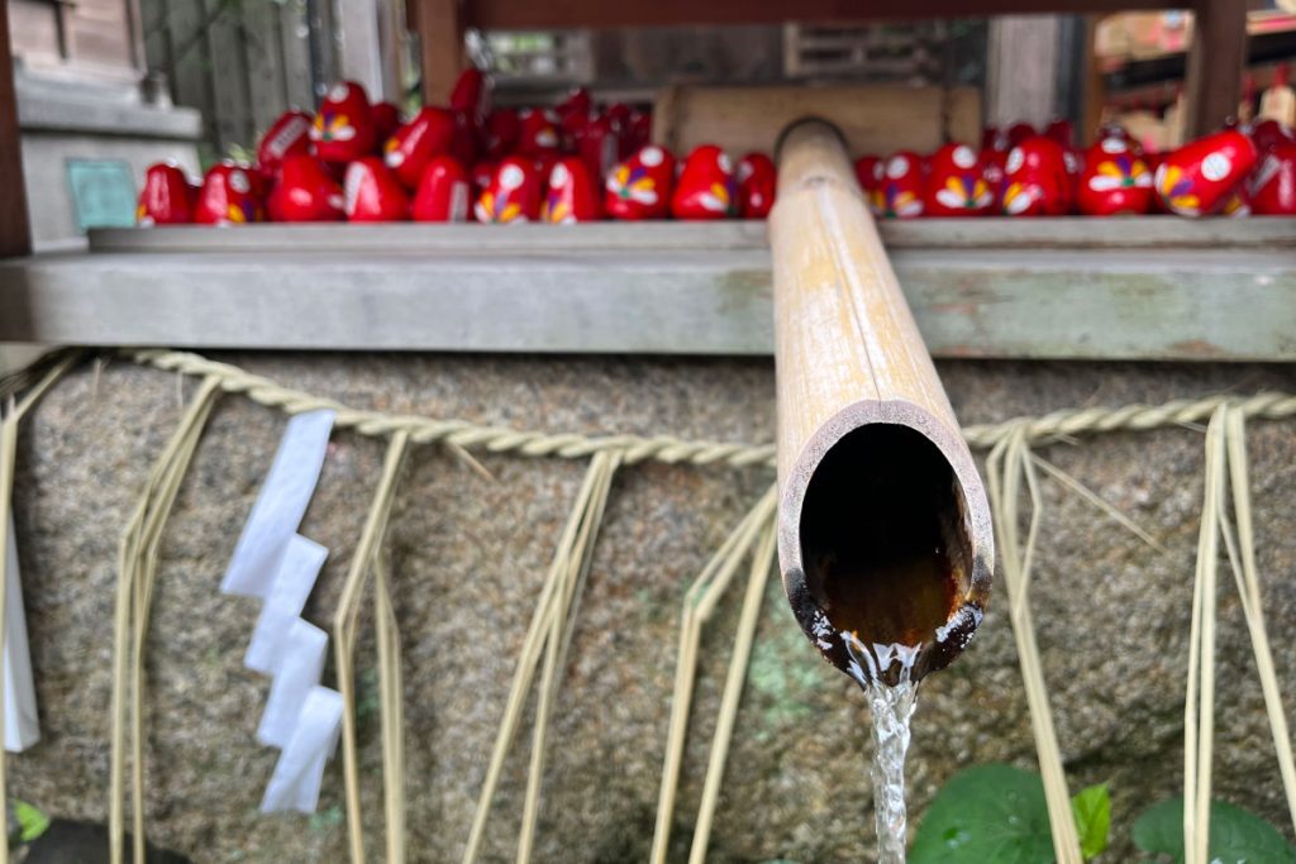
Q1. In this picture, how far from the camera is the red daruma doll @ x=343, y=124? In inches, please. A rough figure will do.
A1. 55 inches

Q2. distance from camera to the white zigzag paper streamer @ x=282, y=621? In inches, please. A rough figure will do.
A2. 43 inches

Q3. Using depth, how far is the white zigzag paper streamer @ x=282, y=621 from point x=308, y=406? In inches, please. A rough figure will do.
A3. 5 inches

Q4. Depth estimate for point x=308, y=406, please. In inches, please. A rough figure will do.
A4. 43 inches

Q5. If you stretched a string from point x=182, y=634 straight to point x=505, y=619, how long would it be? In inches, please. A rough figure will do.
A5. 8 inches

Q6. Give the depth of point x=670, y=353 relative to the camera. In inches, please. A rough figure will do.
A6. 42 inches

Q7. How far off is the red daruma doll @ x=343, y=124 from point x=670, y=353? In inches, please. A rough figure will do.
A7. 18 inches

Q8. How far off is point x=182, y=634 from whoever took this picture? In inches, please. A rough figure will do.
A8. 44 inches

